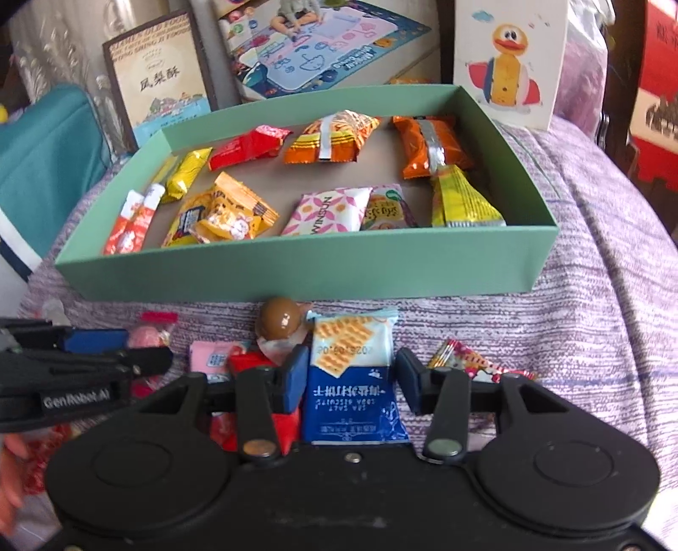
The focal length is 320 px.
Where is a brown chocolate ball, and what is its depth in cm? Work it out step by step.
Pixel: (279, 314)
Edge pixels: (258, 319), (301, 317)
Apparent size = sqrt((301 - 258)^2 + (319 - 317)^2) = 43 px
True size ≈ 2.5 cm
Depth = focal length * true size / apparent size = 320 * 2.5 / 43 = 18.6 cm
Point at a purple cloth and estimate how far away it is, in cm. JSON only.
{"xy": [596, 326], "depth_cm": 16.0}
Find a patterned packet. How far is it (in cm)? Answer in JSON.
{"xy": [333, 211], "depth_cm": 22.0}
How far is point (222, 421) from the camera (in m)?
0.13
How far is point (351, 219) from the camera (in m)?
0.21
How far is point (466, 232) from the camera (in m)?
0.15
